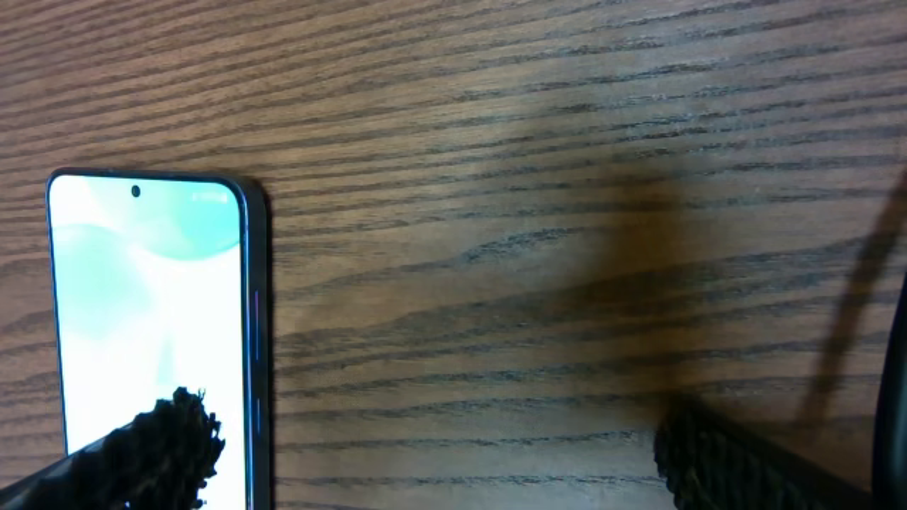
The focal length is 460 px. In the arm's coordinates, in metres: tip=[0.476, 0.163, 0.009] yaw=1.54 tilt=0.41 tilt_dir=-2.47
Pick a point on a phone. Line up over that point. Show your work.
Phone: at (159, 234)
Where the gripper would land: (468, 388)
Error right in the picture ~ -0.084 m
Error up in the picture ~ 0.035 m
Picture right, in the arm's axes = (cos(yaw), sin(yaw)) = (cos(1.54), sin(1.54)) = (0.031, 1.000)
Picture up, in the arm's axes = (-sin(yaw), cos(yaw)) = (-1.000, 0.031)
Move = error right * picture right + error up * picture up = -0.084 * (0.031, 1.000) + 0.035 * (-1.000, 0.031) = (-0.038, -0.083) m
Goal = tip + move = (0.476, 0.163) + (-0.038, -0.083) = (0.438, 0.080) m
Distance to move = sqrt((-0.038)**2 + (-0.083)**2) = 0.091 m
Lined up before the move (within 0.02 m)? 0.091 >= 0.02, so no
